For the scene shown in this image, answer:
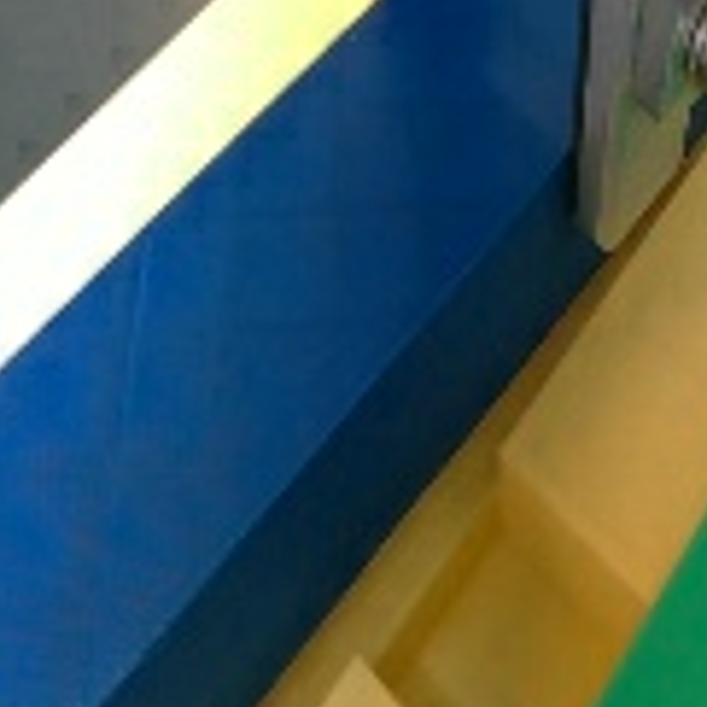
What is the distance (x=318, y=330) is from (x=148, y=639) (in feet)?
0.124

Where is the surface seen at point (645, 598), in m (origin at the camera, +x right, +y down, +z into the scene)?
(0.044, 0.028, 0.136)

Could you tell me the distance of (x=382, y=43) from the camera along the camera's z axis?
0.151m

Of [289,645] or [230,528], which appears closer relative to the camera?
[230,528]

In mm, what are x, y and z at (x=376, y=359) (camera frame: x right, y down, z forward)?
(3, 1, 127)

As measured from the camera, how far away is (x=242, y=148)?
14.6 cm

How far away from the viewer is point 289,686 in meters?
0.145

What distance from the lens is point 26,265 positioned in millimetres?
176

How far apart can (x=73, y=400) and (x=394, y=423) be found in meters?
0.045

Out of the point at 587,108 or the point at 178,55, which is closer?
the point at 587,108

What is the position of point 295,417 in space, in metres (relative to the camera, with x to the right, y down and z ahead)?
(-0.008, 0.006, 0.126)

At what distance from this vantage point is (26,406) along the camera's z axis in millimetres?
133

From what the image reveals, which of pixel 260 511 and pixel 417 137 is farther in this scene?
pixel 417 137

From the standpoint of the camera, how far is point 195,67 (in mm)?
191

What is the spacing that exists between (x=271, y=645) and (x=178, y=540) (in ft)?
0.083

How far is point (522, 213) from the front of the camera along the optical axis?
0.133m

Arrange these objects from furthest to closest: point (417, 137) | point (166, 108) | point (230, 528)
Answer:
point (166, 108), point (417, 137), point (230, 528)

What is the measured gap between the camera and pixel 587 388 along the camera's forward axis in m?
0.150

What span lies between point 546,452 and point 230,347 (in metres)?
0.052

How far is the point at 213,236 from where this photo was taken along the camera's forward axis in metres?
0.140

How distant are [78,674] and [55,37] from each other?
0.196 metres

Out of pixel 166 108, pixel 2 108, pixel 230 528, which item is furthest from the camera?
pixel 2 108

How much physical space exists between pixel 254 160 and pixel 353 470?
0.134ft
